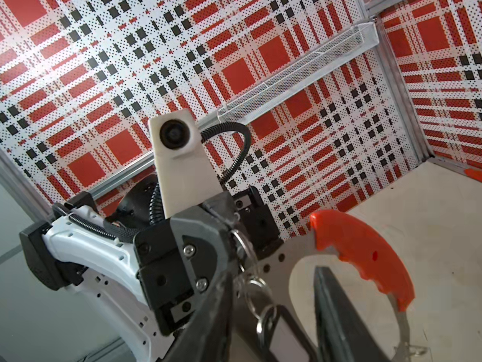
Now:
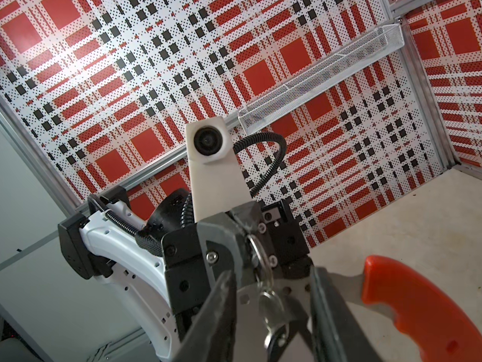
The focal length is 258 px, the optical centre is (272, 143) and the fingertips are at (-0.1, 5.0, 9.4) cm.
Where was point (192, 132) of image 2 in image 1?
[157, 126]
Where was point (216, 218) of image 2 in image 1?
[191, 212]
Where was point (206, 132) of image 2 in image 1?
[173, 126]
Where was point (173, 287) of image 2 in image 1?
[149, 284]
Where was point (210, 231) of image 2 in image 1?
[187, 226]
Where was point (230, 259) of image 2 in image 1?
[211, 252]
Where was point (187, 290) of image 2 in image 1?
[164, 284]
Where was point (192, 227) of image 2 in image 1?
[165, 223]
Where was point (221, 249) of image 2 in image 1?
[199, 243]
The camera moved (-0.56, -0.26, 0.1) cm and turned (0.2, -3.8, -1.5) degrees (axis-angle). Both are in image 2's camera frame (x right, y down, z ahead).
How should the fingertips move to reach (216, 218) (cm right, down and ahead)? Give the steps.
Match in image 1: (191, 212)
Lens distortion: small
Corrected for the turn = (191, 212) rotated by (-0.2, 3.8, 1.5) degrees = (208, 210)
Parallax in x = 208 − 216 = -8 px, too small to triangulate
Estimated depth ≈ 17.5 cm
Right of the camera ≈ -3.8 cm
Down from the camera ≈ 4.8 cm
Offset = (right, down, depth) − fingertips = (-3.8, 4.8, 17.5) − (-0.1, 5.0, 9.4) = (-3.7, -0.2, 8.1) cm
Would the fingertips close on that exact spot? no
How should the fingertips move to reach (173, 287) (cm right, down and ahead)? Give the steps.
Match in image 1: (149, 284)
Lens distortion: small
Corrected for the turn = (149, 284) rotated by (-0.2, 3.8, 1.5) degrees = (166, 278)
Parallax in y = 278 − 287 = -9 px, too small to triangulate
Estimated depth ≈ 17.4 cm
Right of the camera ≈ -6.7 cm
Down from the camera ≈ 9.1 cm
Offset = (right, down, depth) − fingertips = (-6.7, 9.1, 17.4) − (-0.1, 5.0, 9.4) = (-6.6, 4.1, 8.0) cm
Would the fingertips close on that exact spot? no
